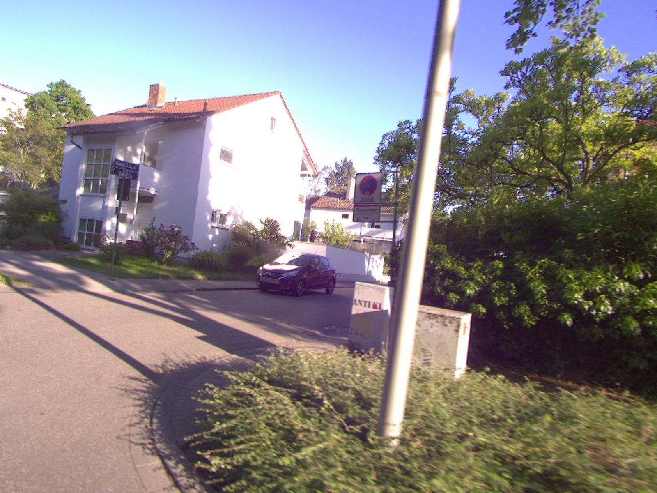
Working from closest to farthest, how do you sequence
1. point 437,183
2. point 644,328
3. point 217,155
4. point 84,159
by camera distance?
point 437,183 → point 644,328 → point 217,155 → point 84,159

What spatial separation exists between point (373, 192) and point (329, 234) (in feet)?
101

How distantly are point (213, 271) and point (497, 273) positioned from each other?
12.1m

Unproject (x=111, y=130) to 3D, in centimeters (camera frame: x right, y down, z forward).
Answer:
(-988, -504, 1837)

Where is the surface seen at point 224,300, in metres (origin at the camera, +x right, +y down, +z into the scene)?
(-2.91, 1.44, 11.22)

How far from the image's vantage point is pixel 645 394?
5509 mm

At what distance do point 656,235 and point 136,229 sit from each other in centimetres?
1988

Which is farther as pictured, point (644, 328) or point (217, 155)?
point (217, 155)

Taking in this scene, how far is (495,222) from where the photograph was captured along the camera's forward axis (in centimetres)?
684

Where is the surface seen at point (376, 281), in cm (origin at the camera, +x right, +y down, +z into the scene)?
(350, 245, 2958)

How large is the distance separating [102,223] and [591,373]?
63.4 feet

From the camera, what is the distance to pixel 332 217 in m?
46.0

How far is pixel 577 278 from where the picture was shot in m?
5.66

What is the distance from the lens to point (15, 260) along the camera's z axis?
41.3ft

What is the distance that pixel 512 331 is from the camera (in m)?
6.33

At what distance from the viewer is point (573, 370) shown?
5929 mm

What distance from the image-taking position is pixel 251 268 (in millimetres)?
17646

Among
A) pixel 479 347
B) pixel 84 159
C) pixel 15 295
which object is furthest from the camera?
pixel 84 159

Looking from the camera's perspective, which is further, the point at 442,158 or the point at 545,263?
the point at 545,263

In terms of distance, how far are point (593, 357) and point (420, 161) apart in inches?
198

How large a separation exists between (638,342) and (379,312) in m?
3.55

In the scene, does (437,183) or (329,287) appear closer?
(437,183)

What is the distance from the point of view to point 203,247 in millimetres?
18405
